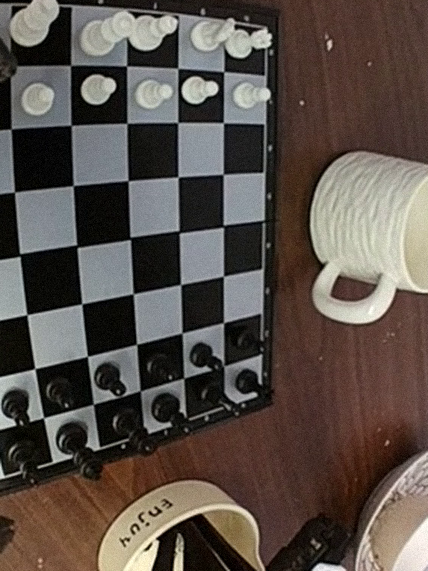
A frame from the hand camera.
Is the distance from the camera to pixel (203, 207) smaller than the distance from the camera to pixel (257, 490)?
yes
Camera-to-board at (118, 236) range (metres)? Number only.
0.277
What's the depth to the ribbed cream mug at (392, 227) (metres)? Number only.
0.313
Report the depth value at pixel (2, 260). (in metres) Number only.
0.244
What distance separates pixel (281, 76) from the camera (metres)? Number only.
0.331
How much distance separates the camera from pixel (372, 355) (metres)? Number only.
0.464
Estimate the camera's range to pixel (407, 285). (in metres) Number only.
0.331
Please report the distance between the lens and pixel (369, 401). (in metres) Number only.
0.483
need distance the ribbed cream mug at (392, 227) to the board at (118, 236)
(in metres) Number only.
0.172
